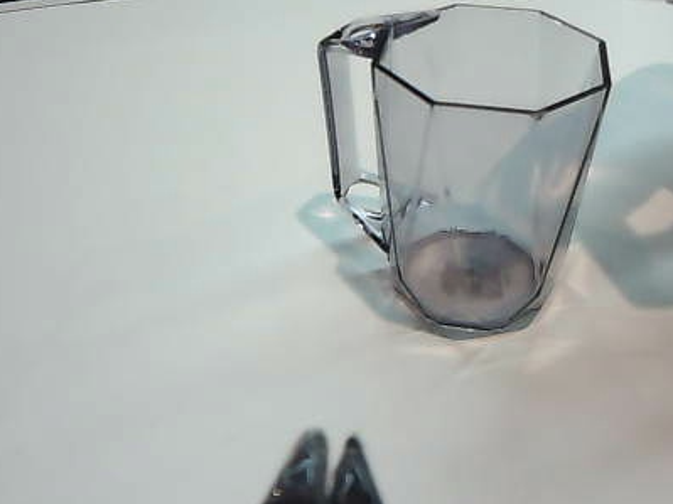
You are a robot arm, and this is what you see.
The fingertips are 0.135 meters off the table.
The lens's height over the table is 0.221 meters.
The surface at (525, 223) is 0.054 meters above the table.
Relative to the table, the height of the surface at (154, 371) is 0.000 meters.
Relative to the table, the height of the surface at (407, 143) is 0.084 meters.
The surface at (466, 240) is 0.047 meters above the table.
